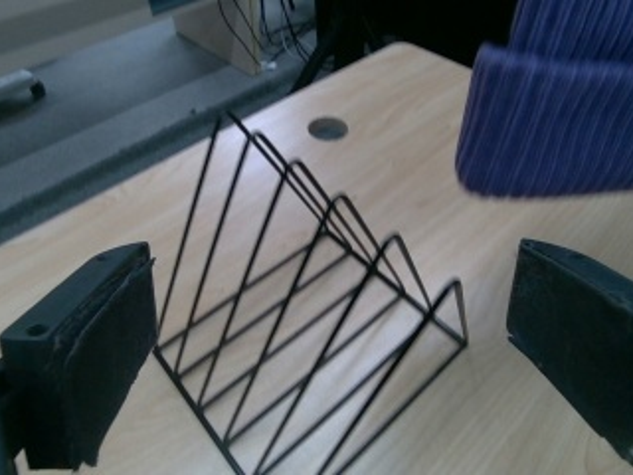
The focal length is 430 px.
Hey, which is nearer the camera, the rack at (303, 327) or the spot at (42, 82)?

The rack at (303, 327) is nearer the lens.

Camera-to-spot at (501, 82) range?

About 17.6 cm from the camera.

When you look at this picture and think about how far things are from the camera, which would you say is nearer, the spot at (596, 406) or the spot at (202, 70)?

It's the spot at (596, 406).

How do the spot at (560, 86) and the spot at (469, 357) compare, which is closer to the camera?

That would be the spot at (560, 86).

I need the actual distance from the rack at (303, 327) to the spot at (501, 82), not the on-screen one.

The distance is about 23.4 cm.

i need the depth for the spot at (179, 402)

The depth is 30.7 cm.

